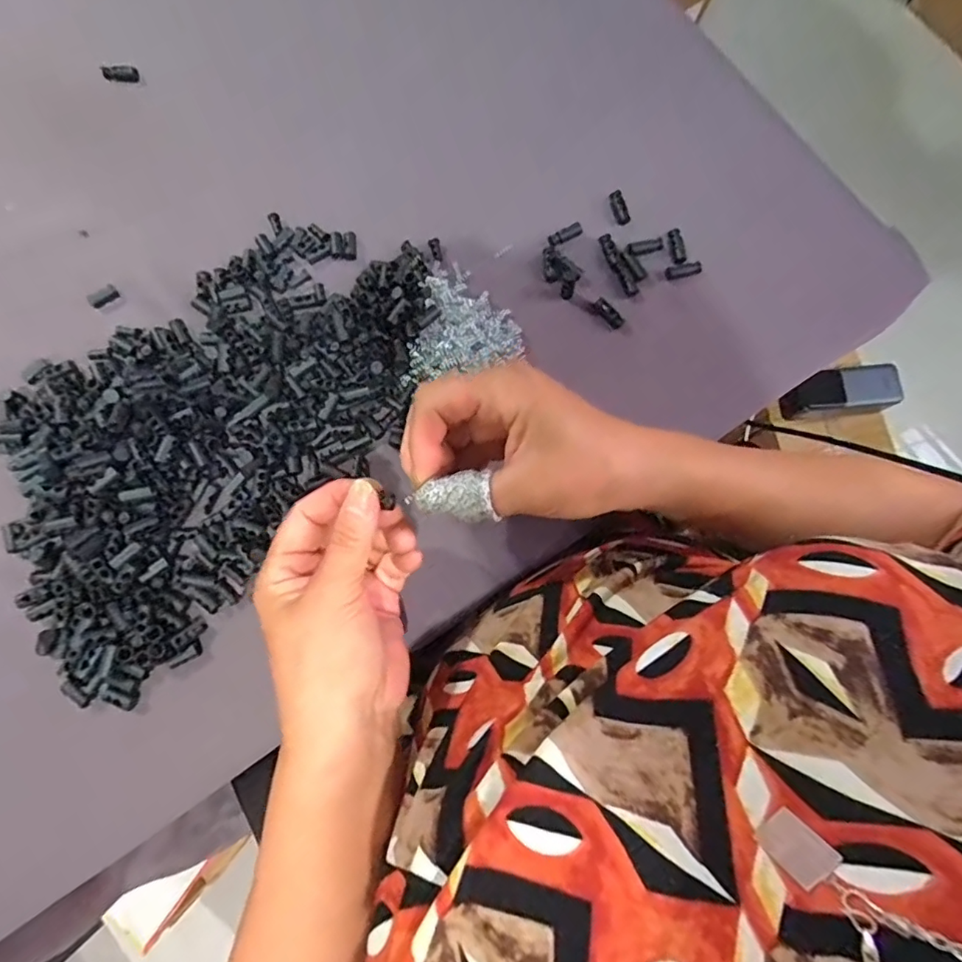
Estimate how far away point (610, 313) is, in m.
0.373
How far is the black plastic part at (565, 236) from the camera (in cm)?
38.9
